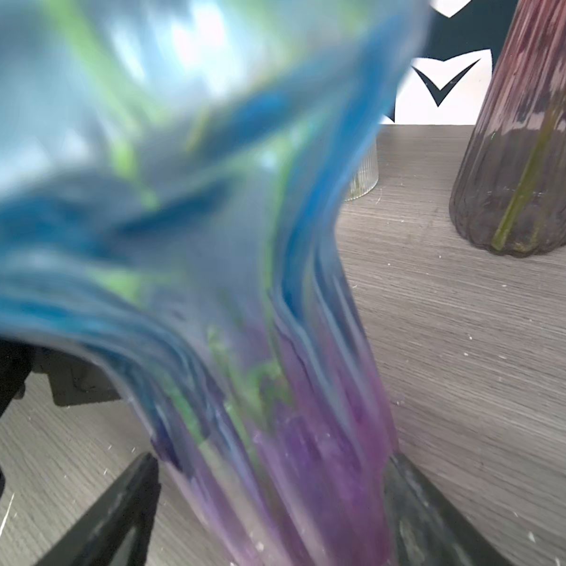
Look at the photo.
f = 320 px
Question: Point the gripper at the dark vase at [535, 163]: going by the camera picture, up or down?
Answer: up

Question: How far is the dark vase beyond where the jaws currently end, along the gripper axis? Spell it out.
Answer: seven inches

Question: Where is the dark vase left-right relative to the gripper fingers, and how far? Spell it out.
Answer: seven inches right

